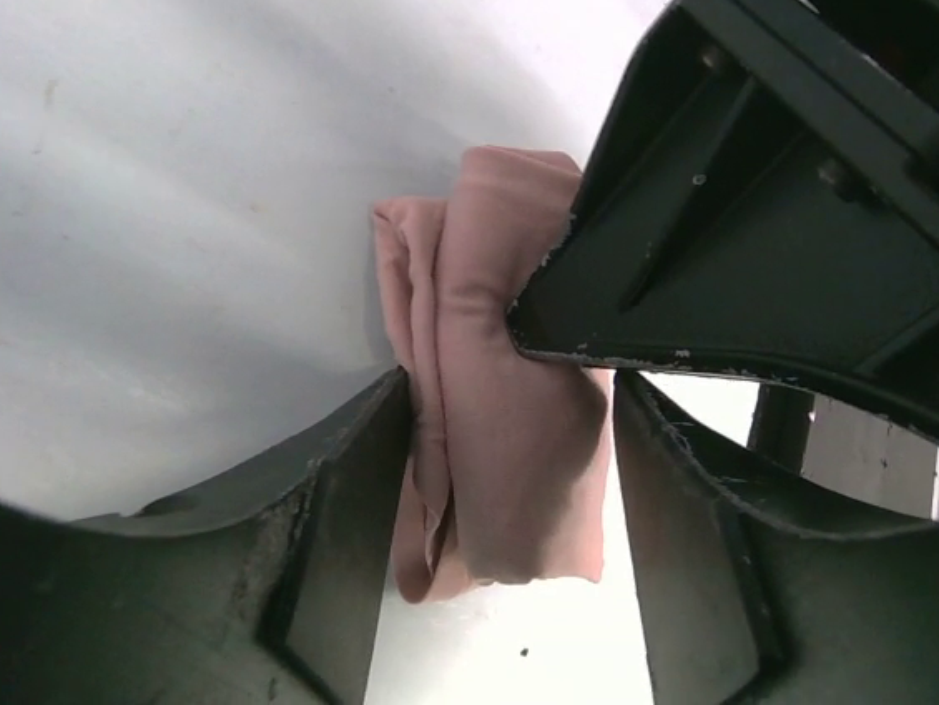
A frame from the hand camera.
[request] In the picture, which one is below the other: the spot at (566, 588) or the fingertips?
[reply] the spot at (566, 588)
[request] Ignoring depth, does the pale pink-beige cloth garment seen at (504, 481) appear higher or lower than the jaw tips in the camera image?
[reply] lower
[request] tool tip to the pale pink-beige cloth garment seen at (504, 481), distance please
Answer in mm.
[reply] 21 mm
